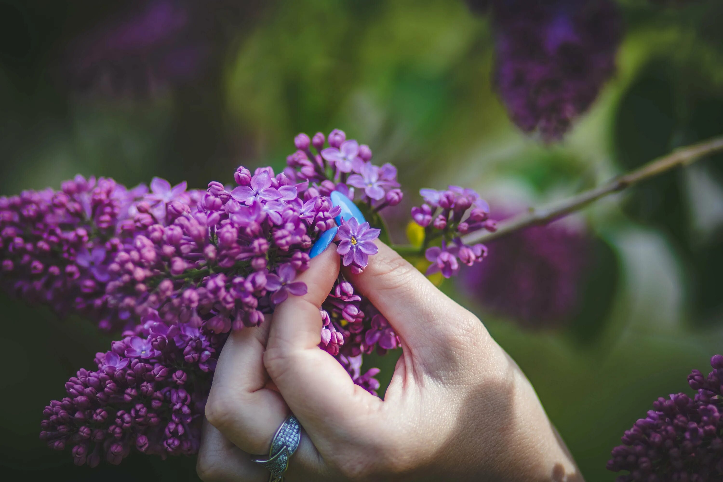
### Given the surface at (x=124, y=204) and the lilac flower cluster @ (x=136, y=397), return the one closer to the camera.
The lilac flower cluster @ (x=136, y=397)

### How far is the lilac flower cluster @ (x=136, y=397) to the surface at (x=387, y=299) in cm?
9.7 centimetres

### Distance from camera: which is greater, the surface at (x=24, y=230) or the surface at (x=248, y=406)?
The surface at (x=24, y=230)

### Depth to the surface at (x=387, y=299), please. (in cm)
20.9 centimetres

